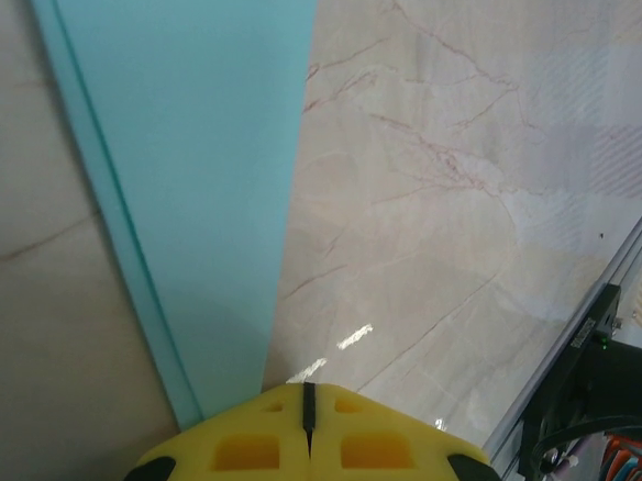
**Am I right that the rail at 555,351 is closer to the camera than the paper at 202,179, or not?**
no

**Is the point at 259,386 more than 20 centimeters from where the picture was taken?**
no

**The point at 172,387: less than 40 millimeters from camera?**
no

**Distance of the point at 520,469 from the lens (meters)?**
It's 0.270 meters away.

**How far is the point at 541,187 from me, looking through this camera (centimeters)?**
I'd say 19.2 centimeters.

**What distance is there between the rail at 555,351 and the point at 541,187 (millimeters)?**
Roughly 146 millimeters.

